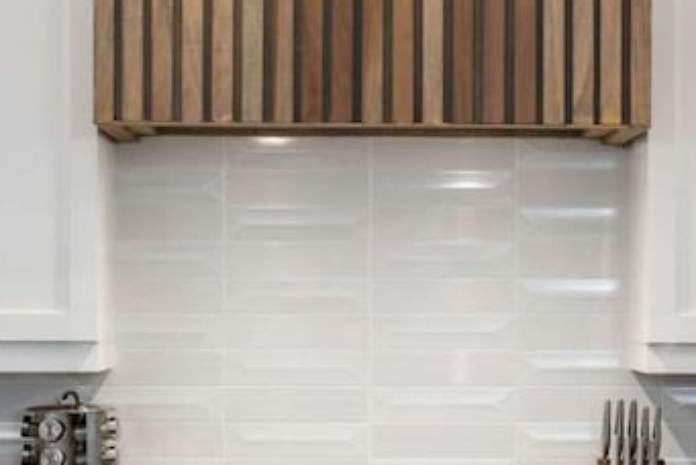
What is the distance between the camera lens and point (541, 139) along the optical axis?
3.97 meters

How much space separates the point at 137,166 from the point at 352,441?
0.80m

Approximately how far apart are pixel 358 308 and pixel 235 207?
37 cm

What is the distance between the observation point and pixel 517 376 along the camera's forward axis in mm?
3961

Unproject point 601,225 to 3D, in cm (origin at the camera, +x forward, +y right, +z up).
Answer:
(396, 58, 2)

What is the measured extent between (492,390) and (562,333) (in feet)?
0.68

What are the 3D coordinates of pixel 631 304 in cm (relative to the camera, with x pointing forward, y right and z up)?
(387, 64, -16)

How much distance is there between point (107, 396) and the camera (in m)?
3.95

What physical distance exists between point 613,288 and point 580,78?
59 cm

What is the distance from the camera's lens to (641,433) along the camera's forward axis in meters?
3.89

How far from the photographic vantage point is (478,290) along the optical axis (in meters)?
3.97

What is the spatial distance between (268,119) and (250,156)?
392 mm

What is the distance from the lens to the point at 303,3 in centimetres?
360

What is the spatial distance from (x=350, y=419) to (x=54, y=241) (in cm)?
81

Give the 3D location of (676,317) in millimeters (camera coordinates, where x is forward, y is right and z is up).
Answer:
(3617, 690, -178)

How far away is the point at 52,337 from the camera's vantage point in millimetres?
3612

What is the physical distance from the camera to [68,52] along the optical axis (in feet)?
11.9

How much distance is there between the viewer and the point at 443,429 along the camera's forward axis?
3958 mm
